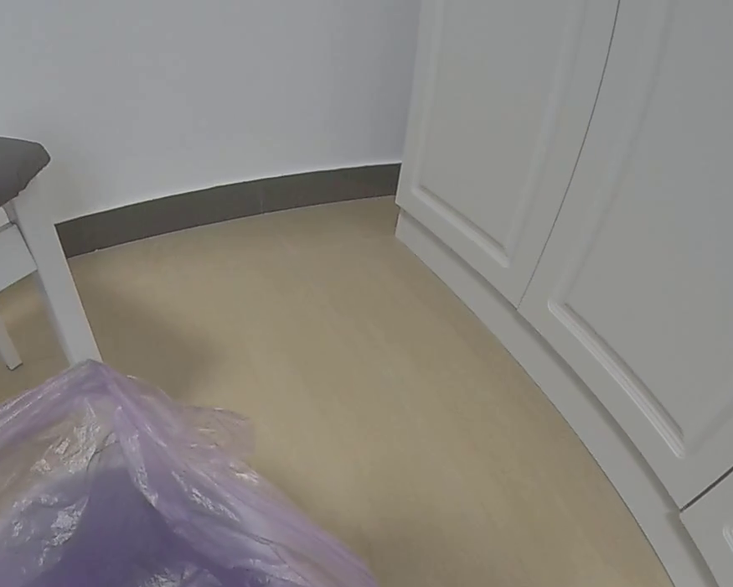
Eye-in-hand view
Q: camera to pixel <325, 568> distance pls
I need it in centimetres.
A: It's about 19 centimetres away.
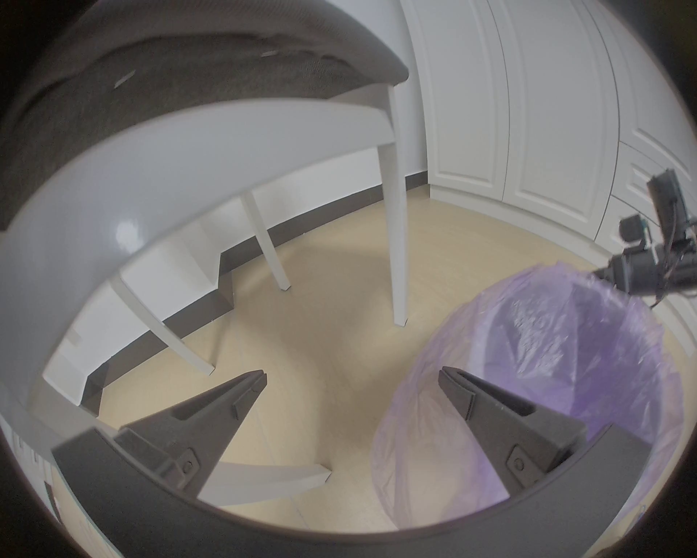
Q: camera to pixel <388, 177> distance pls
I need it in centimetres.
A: It's about 22 centimetres away.
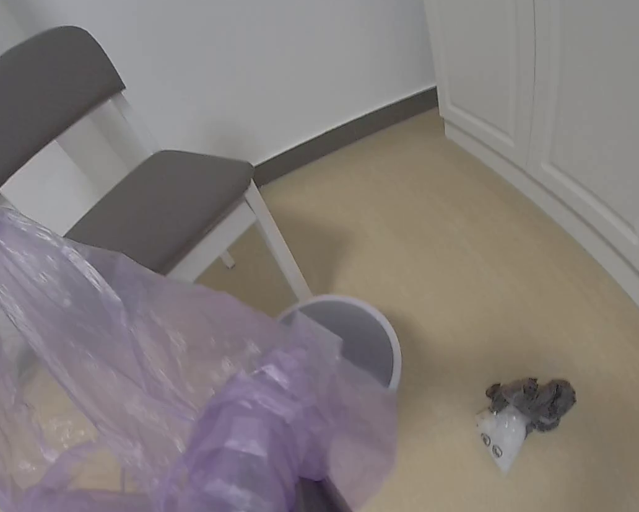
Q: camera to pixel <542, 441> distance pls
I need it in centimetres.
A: It's about 47 centimetres away.
